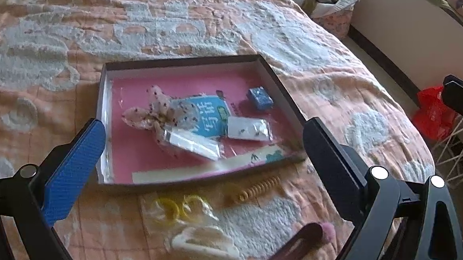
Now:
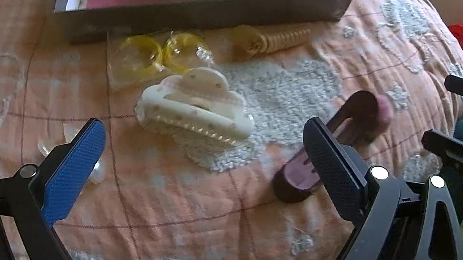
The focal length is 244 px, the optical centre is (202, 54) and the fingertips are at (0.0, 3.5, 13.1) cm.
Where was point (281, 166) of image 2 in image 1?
out of view
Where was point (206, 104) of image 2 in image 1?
[210, 243]
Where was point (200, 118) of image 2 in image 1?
[207, 252]
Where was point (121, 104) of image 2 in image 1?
[154, 241]
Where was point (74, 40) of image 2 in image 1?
[112, 194]
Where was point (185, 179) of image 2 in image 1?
out of view
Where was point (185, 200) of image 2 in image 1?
out of view
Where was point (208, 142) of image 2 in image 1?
out of view
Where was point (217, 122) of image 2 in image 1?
[217, 253]
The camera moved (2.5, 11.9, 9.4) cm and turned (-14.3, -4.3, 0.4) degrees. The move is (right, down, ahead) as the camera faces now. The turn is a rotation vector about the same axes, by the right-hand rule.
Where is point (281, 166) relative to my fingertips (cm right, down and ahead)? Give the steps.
Same point in image 1: out of view, so can't triangulate
Depth: about 15.2 cm
Right of the camera: about 5.6 cm
Down from the camera: about 7.9 cm
From the fingertips = (right, down, depth) - fingertips = (5.6, 7.9, 15.2) - (0.0, 3.5, 13.1) = (5.6, 4.4, 2.1) cm
Between the fingers? no
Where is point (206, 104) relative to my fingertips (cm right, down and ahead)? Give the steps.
Same point in image 1: (210, 243)
Lens distortion: too large to triangulate
Depth: about 15.9 cm
Right of the camera = (x - centre x) * depth / focal length = (206 - 202) * 15.9 / 244 = 0.3 cm
Down from the camera = (y - centre y) * depth / focal length = (104 - 54) * 15.9 / 244 = 3.3 cm
From the fingertips = (right, down, depth) - fingertips = (0.3, 3.3, 15.9) - (0.0, 3.5, 13.1) = (0.3, -0.2, 2.8) cm
Between the fingers? no
